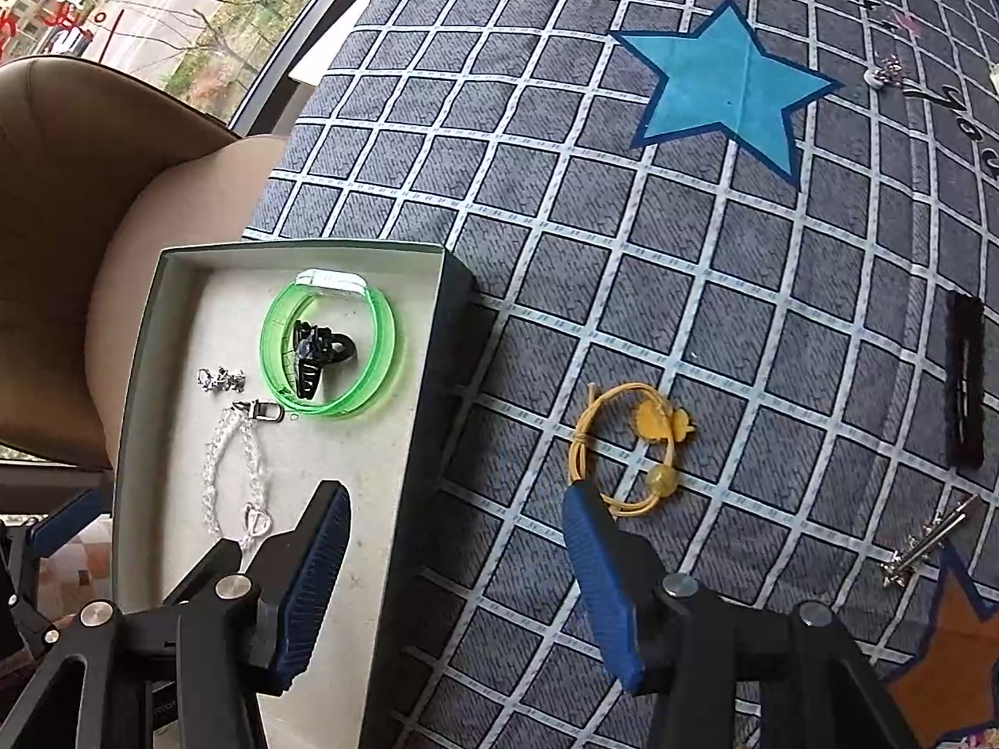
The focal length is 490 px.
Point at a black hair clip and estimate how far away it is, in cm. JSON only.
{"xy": [319, 349], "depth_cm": 23.1}
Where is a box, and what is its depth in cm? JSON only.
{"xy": [209, 296], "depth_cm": 29.3}
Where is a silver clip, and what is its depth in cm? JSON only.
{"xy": [258, 410], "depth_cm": 25.7}
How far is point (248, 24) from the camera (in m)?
0.88
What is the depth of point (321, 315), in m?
0.25
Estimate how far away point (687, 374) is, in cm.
18.7
